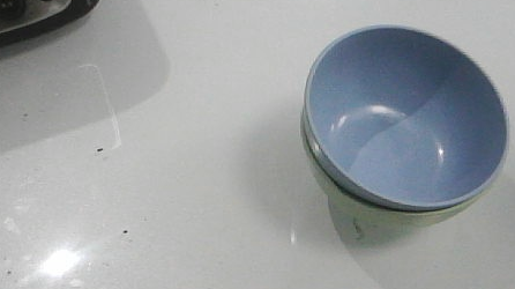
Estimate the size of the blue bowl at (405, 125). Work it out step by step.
Physical size ≈ 12.4 cm
Opposite edges: (305, 105), (505, 134)
Size in the image = √((505 - 305)² + (134 - 105)²) = 202 px
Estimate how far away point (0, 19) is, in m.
0.437
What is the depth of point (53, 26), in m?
0.462
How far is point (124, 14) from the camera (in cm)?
49.4
